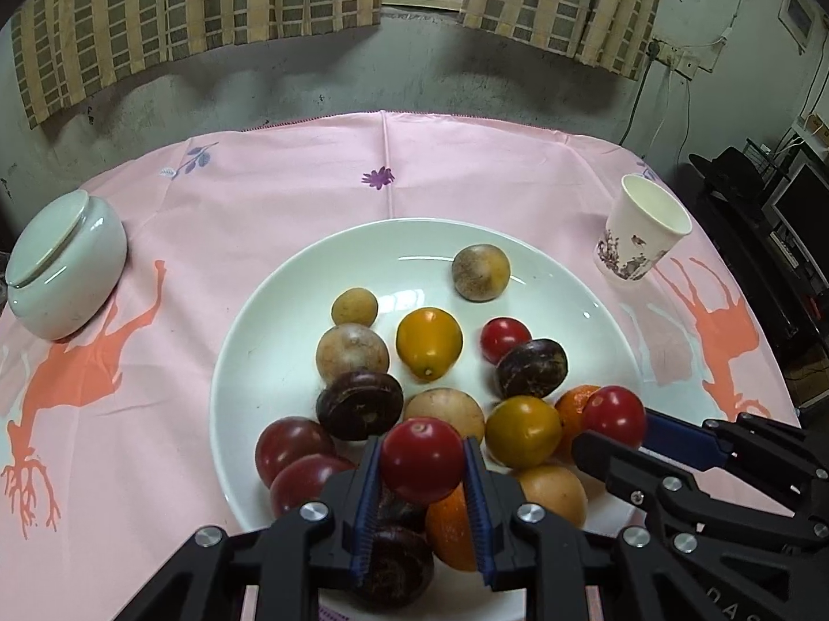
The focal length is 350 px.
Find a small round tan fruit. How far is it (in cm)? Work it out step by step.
Position in the image: (479, 266)
Endpoints: (451, 272), (510, 272)
Span in pixels = 510 - 451 = 59 px
Actual span ~ 4.0 cm
Depth = focal length * actual span / span in pixels = 350 * 4.0 / 59 = 23.7 cm
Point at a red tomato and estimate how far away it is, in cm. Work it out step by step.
Position in the image: (421, 458)
Endpoints: (379, 461), (464, 461)
Span in pixels = 464 - 379 = 85 px
Actual span ~ 2.7 cm
Depth = focal length * actual span / span in pixels = 350 * 2.7 / 85 = 11.1 cm
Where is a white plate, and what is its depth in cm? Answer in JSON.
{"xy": [265, 378], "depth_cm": 19.4}
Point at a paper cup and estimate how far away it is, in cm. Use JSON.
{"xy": [646, 222], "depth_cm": 21.7}
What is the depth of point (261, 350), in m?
0.20
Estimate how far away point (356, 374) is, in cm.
16.8
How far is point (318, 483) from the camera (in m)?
0.12
